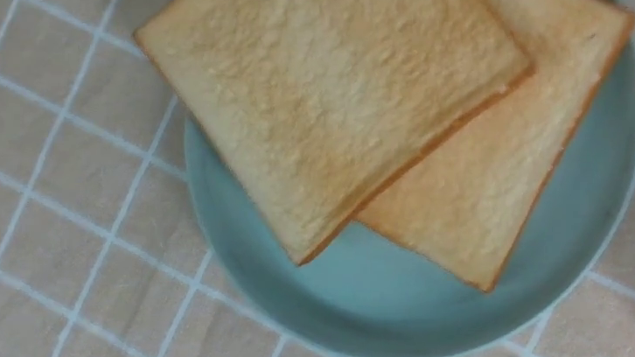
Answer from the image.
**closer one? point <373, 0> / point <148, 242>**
point <373, 0>

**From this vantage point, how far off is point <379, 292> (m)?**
0.330 m

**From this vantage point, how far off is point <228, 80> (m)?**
0.318 m

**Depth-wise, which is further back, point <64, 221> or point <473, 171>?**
point <64, 221>

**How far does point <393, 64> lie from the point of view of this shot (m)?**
0.297 m

